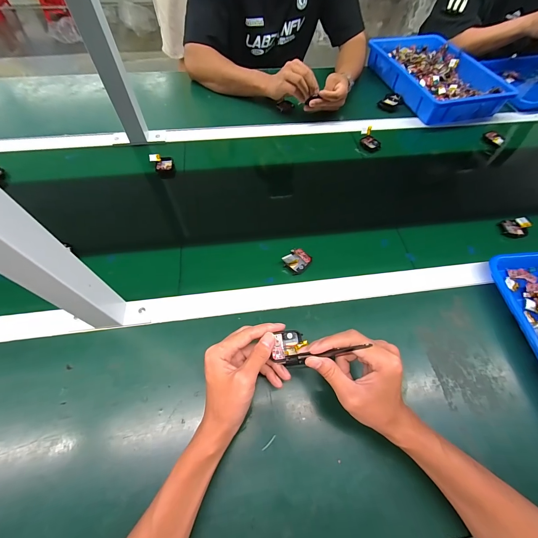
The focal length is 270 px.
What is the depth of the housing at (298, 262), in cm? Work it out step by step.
Edge pixels: (290, 250), (308, 267)
Real size ≈ 4.2 cm
Size in pixels = √((308 - 290)² + (267 - 250)²) = 25 px
Depth = focal length × real size / size in pixels = 270 × 4.2 / 25 = 45.4 cm
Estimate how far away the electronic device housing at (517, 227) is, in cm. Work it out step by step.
Edge pixels: (500, 231), (532, 224)
Real size ≈ 6.3 cm
Size in pixels = √((532 - 500)² + (231 - 224)²) = 33 px
Depth = focal length × real size / size in pixels = 270 × 6.3 / 33 = 51.5 cm
